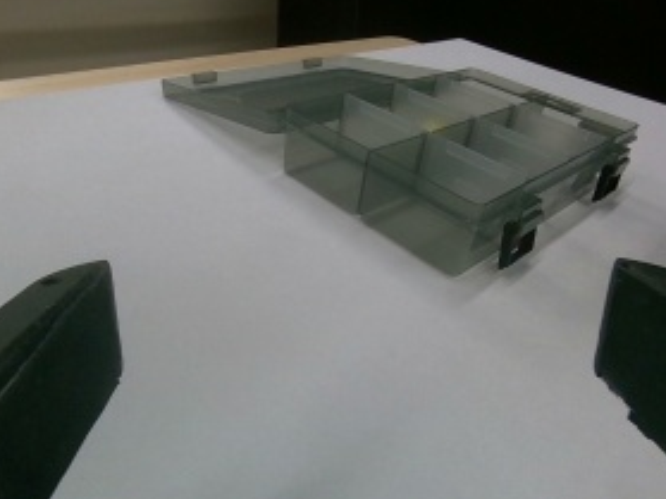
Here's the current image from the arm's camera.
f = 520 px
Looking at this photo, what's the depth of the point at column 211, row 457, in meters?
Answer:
Maybe 0.156 m.
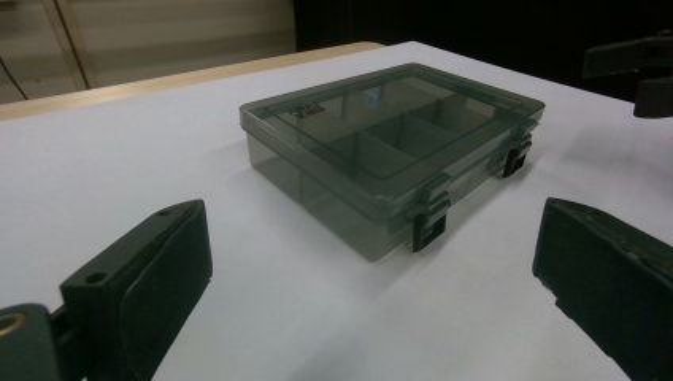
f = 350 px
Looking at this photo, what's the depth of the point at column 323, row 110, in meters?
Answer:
Maybe 0.242 m.
